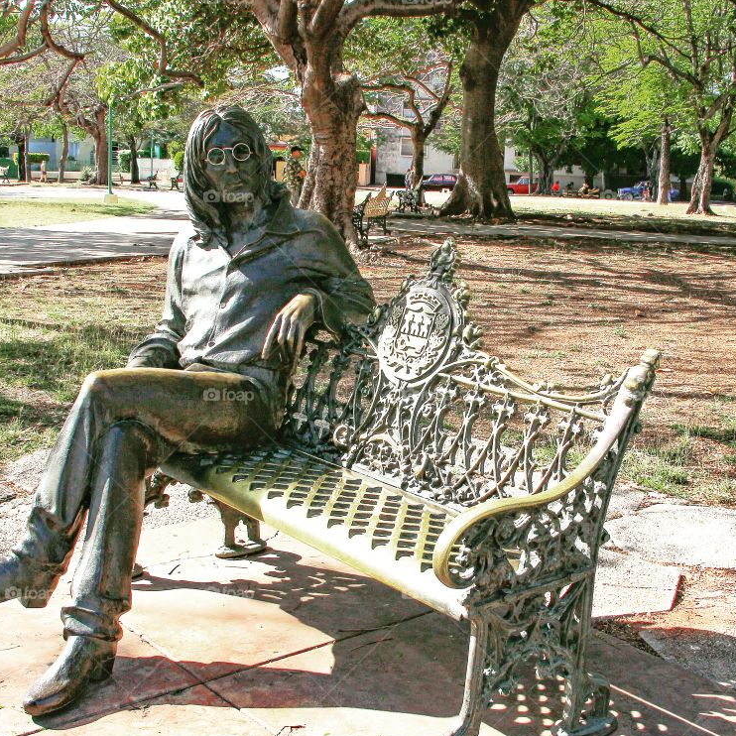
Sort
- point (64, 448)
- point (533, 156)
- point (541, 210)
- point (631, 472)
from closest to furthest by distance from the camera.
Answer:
point (64, 448) < point (631, 472) < point (541, 210) < point (533, 156)

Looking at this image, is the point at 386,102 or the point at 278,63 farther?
the point at 386,102

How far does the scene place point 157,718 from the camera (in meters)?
2.94

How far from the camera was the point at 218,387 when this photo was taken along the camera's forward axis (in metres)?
3.56

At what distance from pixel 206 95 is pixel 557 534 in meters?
21.5

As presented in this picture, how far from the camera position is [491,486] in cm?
339

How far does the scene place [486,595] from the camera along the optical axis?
8.53 feet

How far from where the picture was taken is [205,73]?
18.9m

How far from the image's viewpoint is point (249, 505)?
3.41 metres

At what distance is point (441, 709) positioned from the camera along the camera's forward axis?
118 inches

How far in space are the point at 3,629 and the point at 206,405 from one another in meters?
1.03

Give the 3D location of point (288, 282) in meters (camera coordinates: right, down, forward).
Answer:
(-0.31, -0.33, 3.91)

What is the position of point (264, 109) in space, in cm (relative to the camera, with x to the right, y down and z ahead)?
(-435, -1087, 4271)

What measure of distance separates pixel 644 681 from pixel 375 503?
3.46ft

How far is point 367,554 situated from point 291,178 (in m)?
19.8

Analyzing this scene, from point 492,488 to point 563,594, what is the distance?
1.85 feet

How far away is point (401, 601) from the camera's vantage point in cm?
380

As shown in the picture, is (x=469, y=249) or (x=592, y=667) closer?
(x=592, y=667)

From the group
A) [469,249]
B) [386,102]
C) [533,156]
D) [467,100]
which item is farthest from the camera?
[533,156]

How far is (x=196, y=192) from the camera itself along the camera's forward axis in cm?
391

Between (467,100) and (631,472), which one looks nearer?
(631,472)

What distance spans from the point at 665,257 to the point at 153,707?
16.4 m

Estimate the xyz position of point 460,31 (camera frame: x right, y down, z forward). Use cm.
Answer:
(212, -769, 2302)
